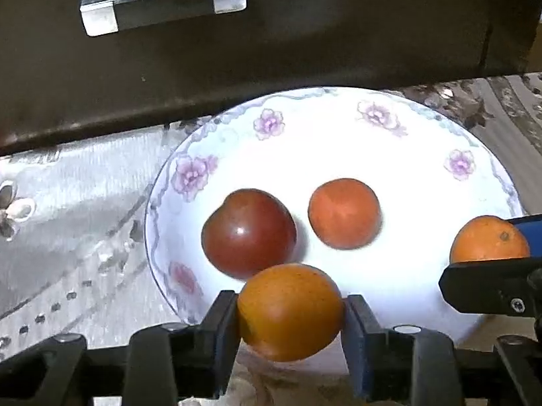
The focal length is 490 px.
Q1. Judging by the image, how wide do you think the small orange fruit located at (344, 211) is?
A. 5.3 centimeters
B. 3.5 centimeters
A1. B

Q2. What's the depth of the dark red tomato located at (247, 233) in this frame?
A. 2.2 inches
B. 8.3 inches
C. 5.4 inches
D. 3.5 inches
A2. B

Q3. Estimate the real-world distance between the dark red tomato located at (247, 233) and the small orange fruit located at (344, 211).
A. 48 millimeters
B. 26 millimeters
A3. A

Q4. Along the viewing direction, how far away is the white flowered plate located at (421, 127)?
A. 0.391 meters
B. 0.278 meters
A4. B

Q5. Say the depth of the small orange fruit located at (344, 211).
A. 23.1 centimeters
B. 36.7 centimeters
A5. A

